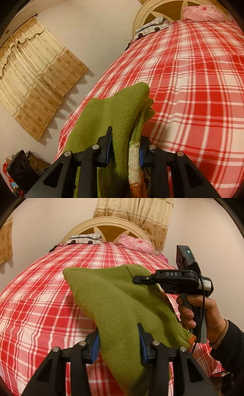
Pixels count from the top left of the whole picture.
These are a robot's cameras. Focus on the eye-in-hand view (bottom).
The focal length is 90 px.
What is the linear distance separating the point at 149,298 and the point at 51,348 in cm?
22.6

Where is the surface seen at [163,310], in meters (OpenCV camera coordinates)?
(0.078, 0.016, 0.151)

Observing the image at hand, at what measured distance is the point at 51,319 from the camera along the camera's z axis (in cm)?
19.5

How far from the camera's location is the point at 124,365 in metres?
0.079

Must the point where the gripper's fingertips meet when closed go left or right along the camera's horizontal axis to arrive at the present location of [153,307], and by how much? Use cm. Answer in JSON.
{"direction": "right", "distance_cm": 6.0}

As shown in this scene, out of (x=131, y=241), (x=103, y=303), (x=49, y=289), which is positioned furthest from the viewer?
(x=131, y=241)

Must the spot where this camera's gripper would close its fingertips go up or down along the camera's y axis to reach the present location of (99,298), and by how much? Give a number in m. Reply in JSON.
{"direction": "up", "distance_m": 0.041}

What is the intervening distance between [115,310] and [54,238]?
82.17 inches

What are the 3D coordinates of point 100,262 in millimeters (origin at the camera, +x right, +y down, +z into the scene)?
(-118, -253, 549)

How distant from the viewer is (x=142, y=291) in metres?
0.170

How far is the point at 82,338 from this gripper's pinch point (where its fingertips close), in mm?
106

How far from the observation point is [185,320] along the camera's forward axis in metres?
0.152

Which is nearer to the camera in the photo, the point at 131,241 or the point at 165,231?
the point at 131,241

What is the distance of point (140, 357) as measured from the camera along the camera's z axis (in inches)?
3.13

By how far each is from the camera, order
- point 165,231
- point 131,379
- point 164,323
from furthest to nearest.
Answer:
point 165,231 > point 164,323 > point 131,379

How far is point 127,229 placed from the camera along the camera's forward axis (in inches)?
51.84

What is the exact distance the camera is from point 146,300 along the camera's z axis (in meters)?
0.162

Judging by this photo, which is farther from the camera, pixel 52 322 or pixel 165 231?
pixel 165 231

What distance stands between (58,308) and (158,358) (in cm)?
26.8

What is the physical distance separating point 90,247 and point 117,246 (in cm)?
45.8

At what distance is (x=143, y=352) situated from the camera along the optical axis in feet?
0.236

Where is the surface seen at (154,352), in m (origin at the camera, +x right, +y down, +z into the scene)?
(0.031, 0.043, 0.068)

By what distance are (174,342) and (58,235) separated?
2.145 meters

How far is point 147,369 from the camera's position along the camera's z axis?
0.075 m

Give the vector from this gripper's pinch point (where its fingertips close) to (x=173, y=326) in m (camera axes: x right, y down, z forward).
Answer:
(0.093, 0.006, 0.006)

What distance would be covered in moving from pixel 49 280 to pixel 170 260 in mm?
2342

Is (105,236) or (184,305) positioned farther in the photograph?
(105,236)
